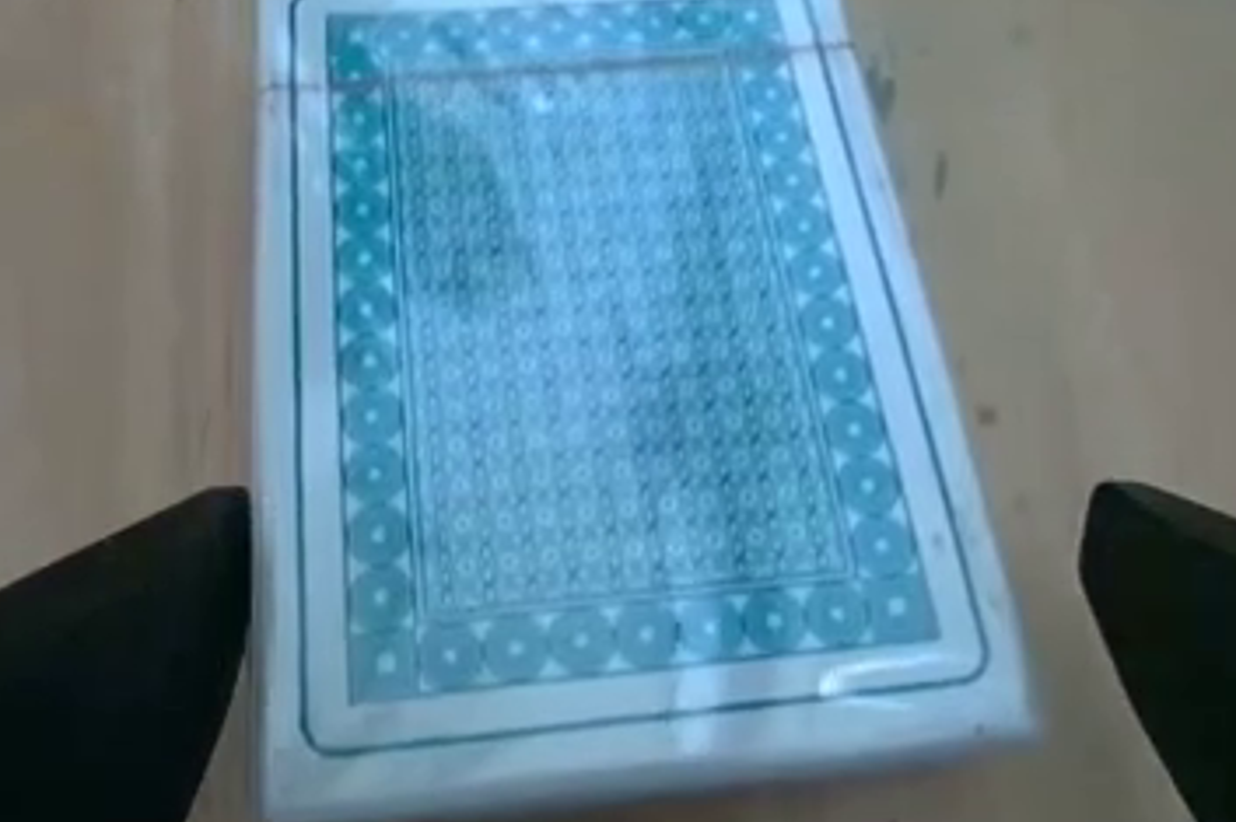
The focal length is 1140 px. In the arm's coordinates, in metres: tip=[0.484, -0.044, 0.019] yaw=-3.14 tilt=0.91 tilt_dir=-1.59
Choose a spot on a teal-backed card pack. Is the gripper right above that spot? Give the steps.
Teal-backed card pack: at (607, 330)
Spot straight below the gripper: (669, 531)
Error right in the image ≈ -0.007 m
Error up in the image ≈ 0.016 m
Image right, in the arm's axes = (cos(yaw), sin(yaw)) = (cos(-3.14), sin(-3.14)) = (-1.000, -0.002)
Image up, in the arm's axes = (-sin(yaw), cos(yaw)) = (0.002, -1.000)
Move = error right × image right + error up × image up = -0.007 × (-1.000, -0.002) + 0.016 × (0.002, -1.000) = (0.007, -0.016) m
New position = tip + move = (0.484, -0.044) + (0.007, -0.016) = (0.491, -0.060) m
Distance to move = √(0.007² + (-0.016)²) = 0.017 m
Lined up (within 0.02 m)? 0.017 < 0.02, so yes
